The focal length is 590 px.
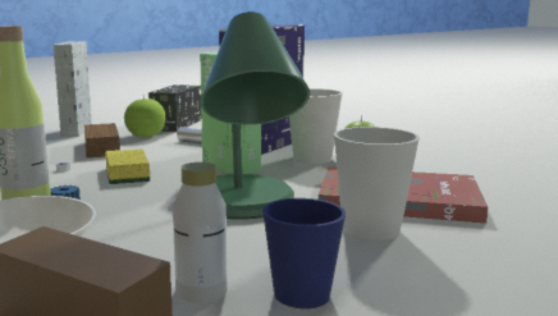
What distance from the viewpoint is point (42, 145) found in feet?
2.233

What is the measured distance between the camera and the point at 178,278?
508mm

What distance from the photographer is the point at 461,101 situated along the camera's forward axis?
60.34 inches

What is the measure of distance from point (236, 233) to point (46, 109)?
95.5 cm

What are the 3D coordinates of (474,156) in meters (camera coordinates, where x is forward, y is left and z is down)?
(1.006, -0.312, -0.002)

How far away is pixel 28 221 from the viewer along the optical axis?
0.649 metres

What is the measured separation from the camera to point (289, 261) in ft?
1.603

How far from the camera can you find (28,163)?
2.183 feet

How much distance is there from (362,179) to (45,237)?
12.77 inches

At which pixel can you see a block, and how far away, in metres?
(101, 140), 0.968 metres

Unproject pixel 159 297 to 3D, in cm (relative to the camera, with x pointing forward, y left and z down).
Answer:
(43.4, 9.0, 10.5)

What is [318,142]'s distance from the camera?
937 millimetres

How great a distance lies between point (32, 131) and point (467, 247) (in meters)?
0.500

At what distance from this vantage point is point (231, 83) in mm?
611

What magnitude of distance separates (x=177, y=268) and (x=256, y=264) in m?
0.102
